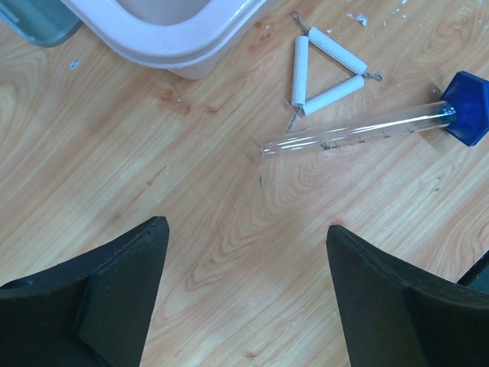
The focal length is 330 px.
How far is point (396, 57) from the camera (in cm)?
27.5
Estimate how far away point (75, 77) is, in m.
0.256
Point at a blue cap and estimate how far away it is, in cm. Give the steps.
Location: (468, 94)
Endpoints: (462, 71), (474, 144)
Size in the image = sqrt((474 - 462)^2 + (144 - 71)^2) = 74 px
Actual size ≈ 5.6 cm
Depth = focal length * actual size / size in the image = 330 * 5.6 / 74 = 25.0 cm
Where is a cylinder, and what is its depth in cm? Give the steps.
Location: (322, 41)
Endpoints: (309, 32), (364, 72)
Size in the image = sqrt((364 - 309)^2 + (72 - 32)^2) = 68 px
Actual size ≈ 5.4 cm
Depth = focal length * actual size / size in the image = 330 * 5.4 / 68 = 26.2 cm
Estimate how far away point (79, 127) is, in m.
0.259
